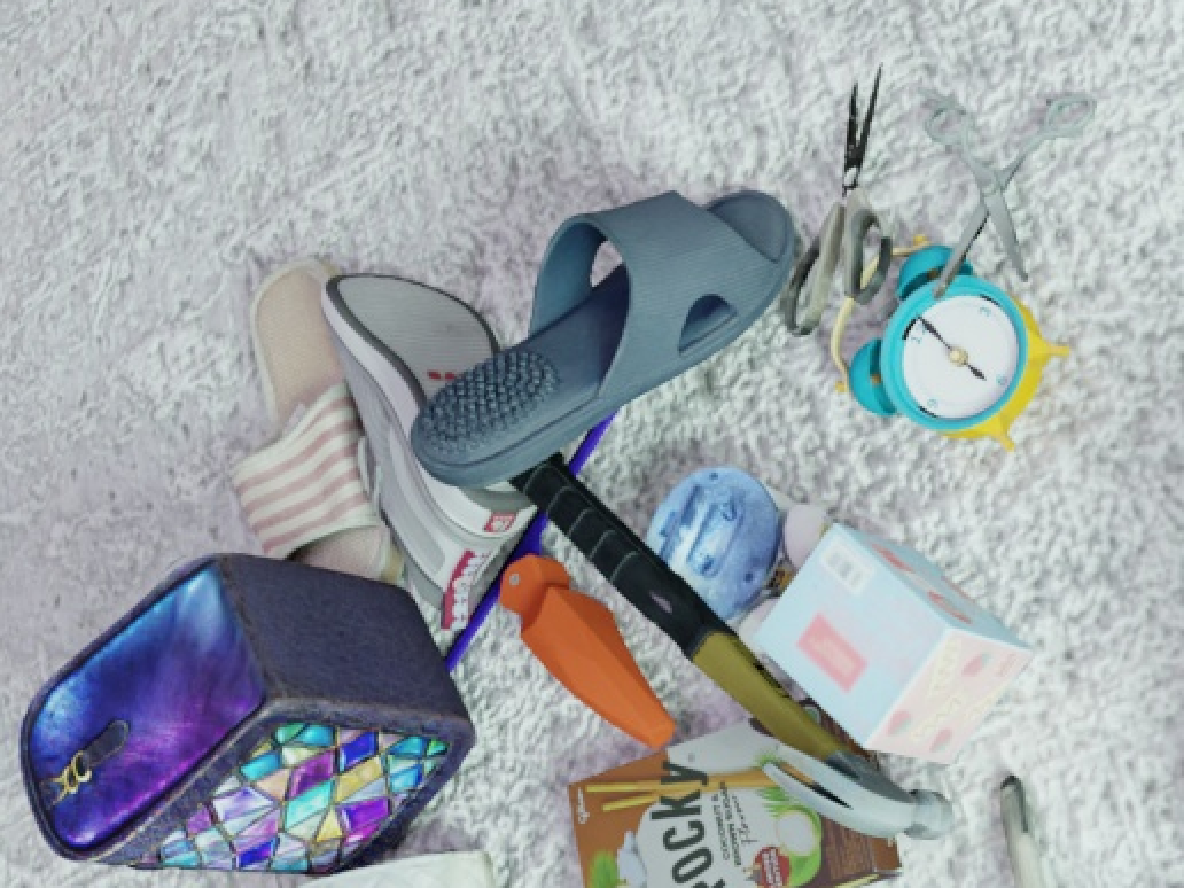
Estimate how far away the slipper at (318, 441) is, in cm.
138.5
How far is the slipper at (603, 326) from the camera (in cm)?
116.7
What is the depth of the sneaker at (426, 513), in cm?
131.3
